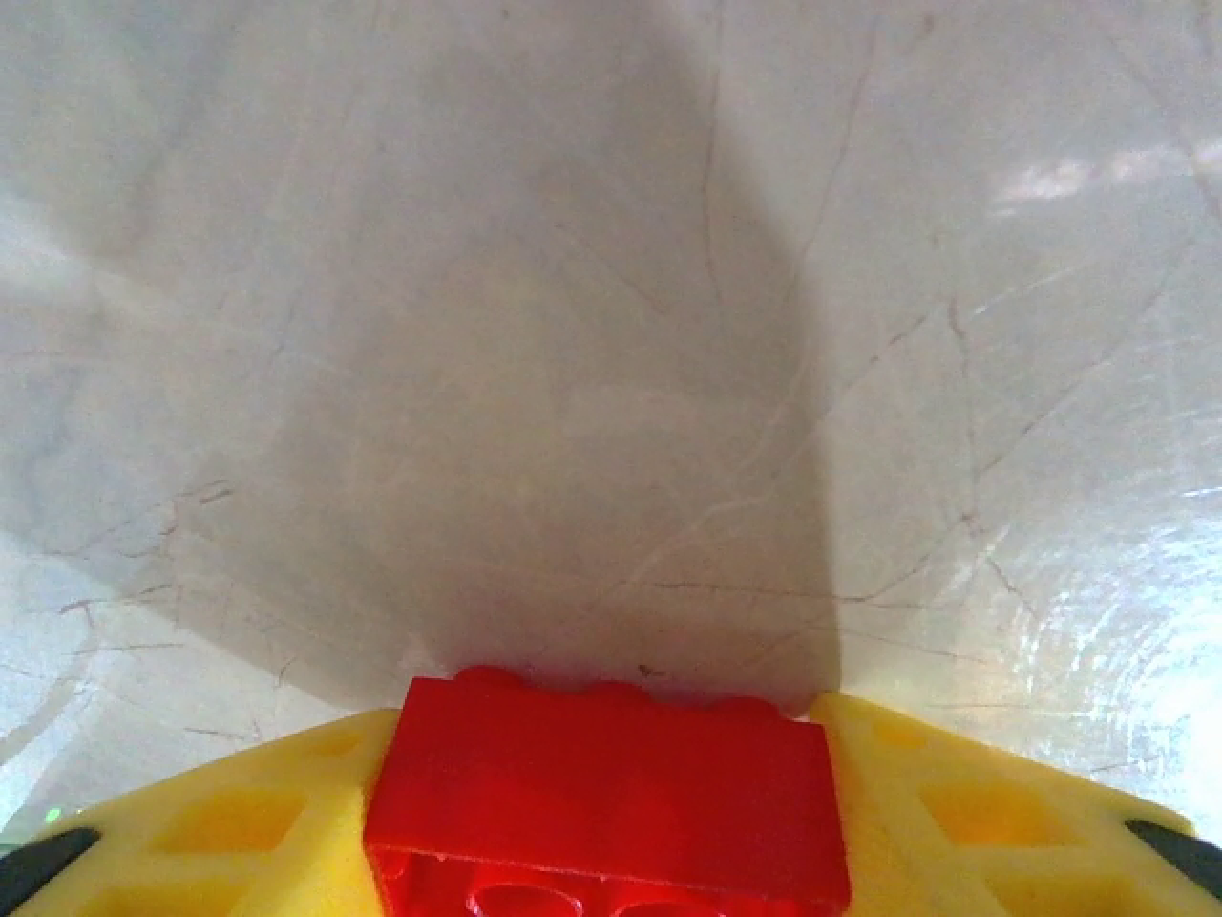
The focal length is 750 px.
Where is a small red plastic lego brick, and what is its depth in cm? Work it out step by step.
Location: (604, 801)
Endpoints: (375, 792), (833, 792)
Span in pixels = 833 − 375 = 458 px
Actual span ≈ 4.6 cm
Depth = focal length × actual span ÷ span in pixels = 750 × 4.6 ÷ 458 = 7.5 cm
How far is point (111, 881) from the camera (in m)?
0.056
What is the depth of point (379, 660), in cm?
9.4
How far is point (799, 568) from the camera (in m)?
0.075
